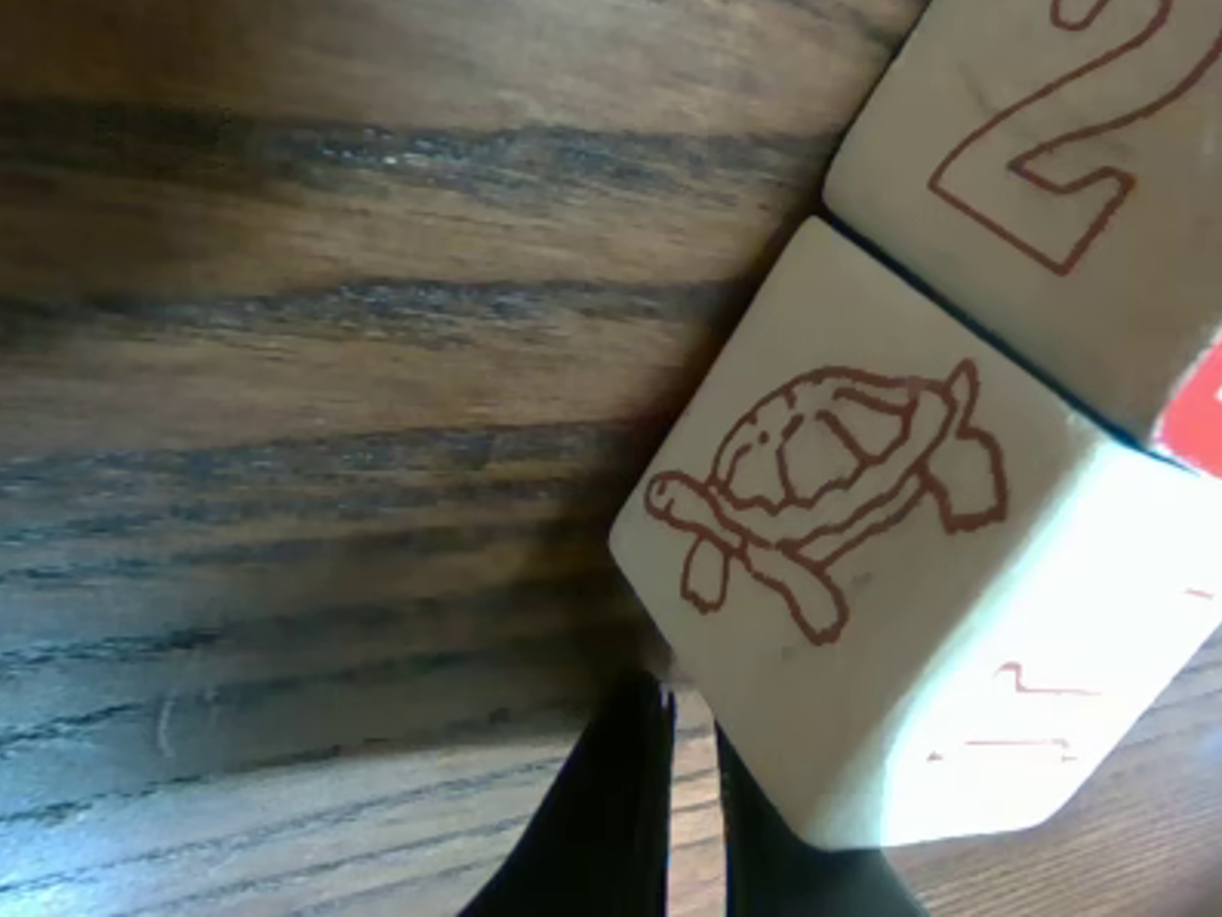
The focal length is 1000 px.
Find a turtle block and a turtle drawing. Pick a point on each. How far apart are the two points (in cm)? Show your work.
Turtle block: at (940, 576), depth: about 5.9 cm
Turtle drawing: at (857, 441), depth: about 6.4 cm
Gap across the image: about 0.9 cm
Depth gap = 6.4 - 5.9 = 0.5 cm
Distance = sqrt(gap across the image^2 + depth gap^2) = sqrt(0.9^2 + 0.5^2) = 1.0 cm
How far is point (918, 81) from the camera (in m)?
0.066
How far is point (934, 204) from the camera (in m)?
0.063
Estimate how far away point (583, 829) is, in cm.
6.4
